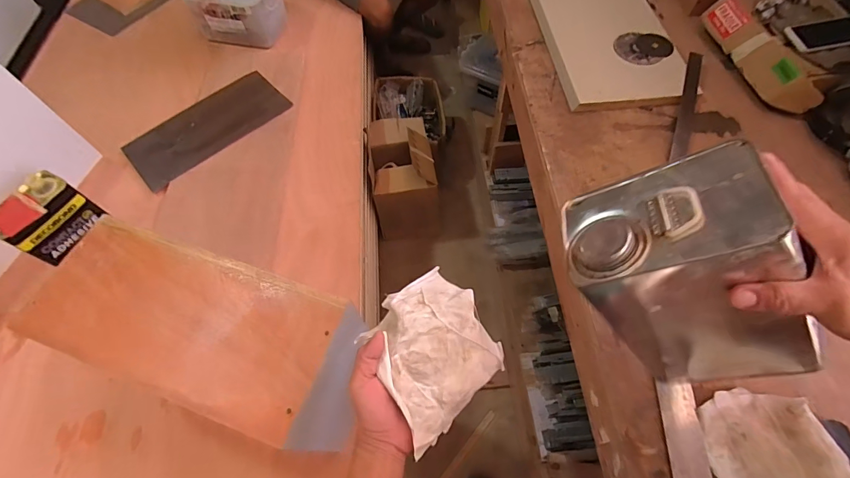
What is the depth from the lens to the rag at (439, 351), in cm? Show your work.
Edge pixels: (388, 294), (455, 419)
Physical size across the line of sight ≈ 16.4 cm
Apparent size = √((455 − 388)² + (419 − 294)²) = 142 px
Focal length ≈ 400 px
Distance = focal length × physical size ÷ apparent size = 400 × 16.4 ÷ 142 = 46.2 cm
